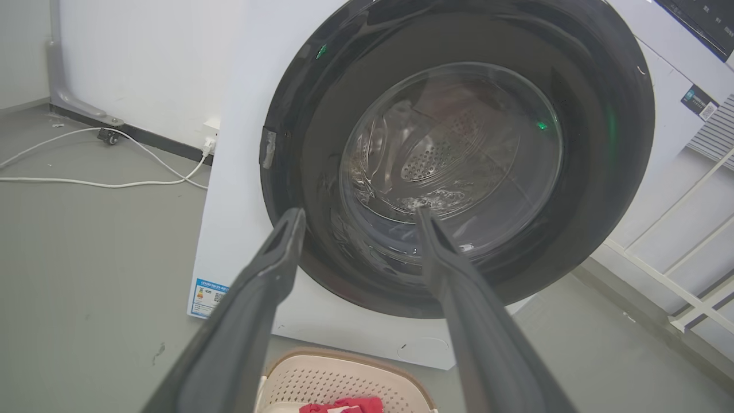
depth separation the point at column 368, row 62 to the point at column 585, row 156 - 54 mm.
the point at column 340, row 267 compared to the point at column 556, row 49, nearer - The point at column 556, row 49.
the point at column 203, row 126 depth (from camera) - 973 mm.
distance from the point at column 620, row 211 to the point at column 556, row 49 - 246 mm.
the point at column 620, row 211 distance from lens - 376 mm.
